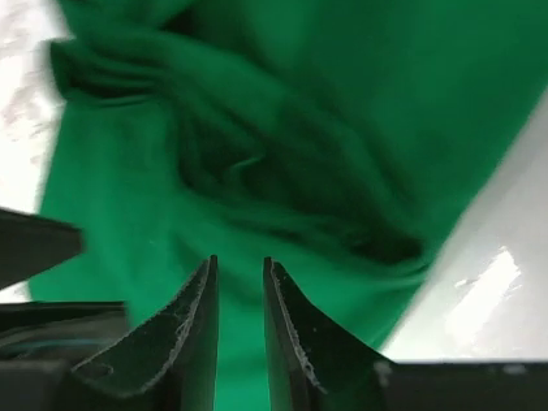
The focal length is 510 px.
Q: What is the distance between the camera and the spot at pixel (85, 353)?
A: 0.145 m
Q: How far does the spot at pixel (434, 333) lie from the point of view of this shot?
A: 0.181 m
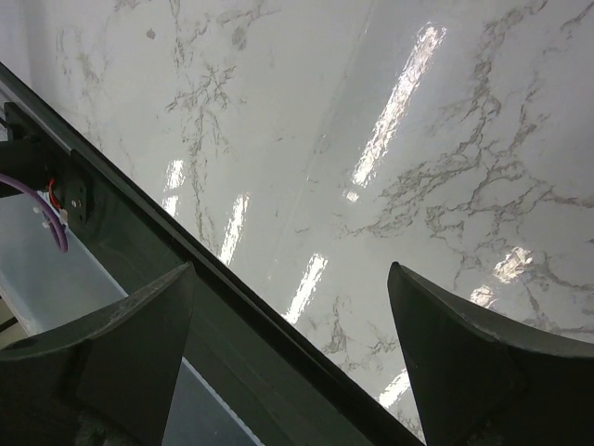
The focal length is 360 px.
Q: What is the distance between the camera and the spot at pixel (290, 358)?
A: 0.292 m
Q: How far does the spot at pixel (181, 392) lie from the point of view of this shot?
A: 0.422 m
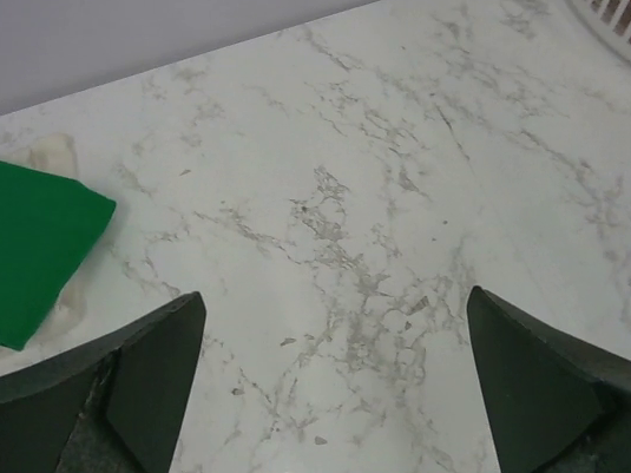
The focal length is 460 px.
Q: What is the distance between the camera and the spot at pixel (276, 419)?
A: 0.401 m
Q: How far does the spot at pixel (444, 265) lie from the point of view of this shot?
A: 0.443 m
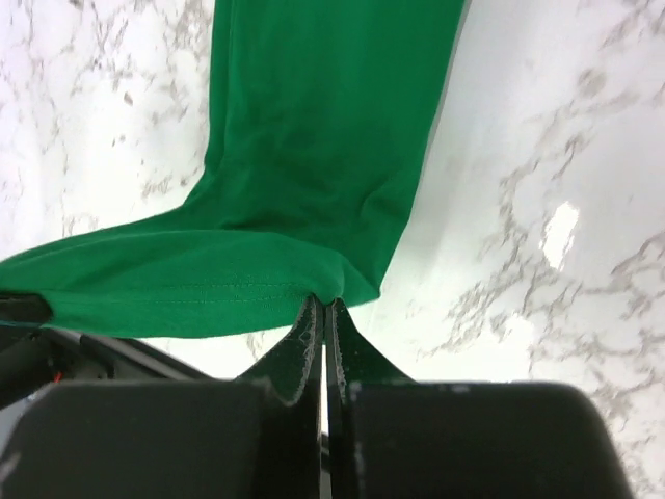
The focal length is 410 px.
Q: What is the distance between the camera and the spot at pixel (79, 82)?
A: 0.344 m
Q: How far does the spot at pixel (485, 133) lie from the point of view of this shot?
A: 0.231 m
